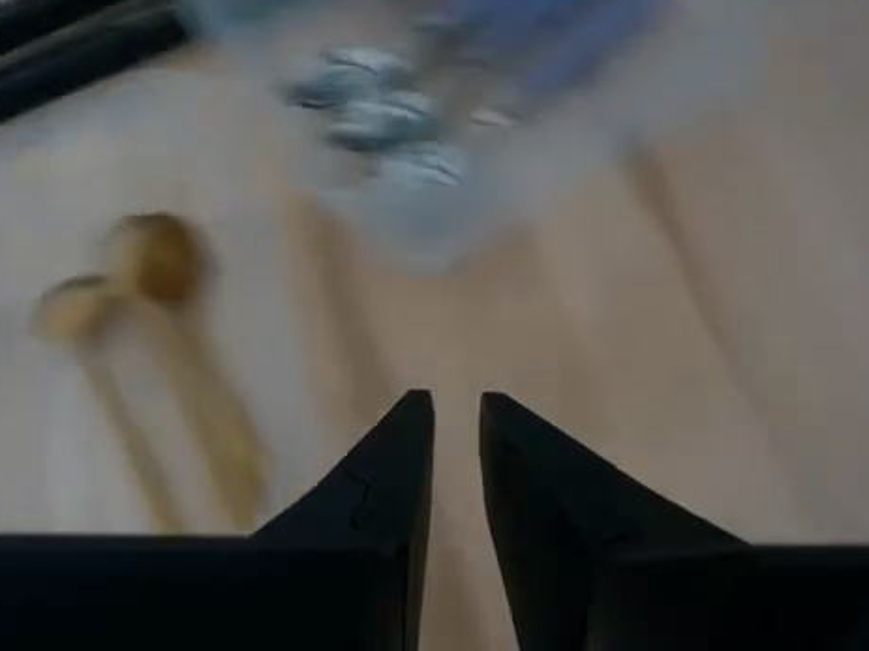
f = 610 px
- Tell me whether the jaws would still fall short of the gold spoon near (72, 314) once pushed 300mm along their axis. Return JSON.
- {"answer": false}
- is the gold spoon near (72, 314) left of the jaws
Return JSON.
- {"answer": true}
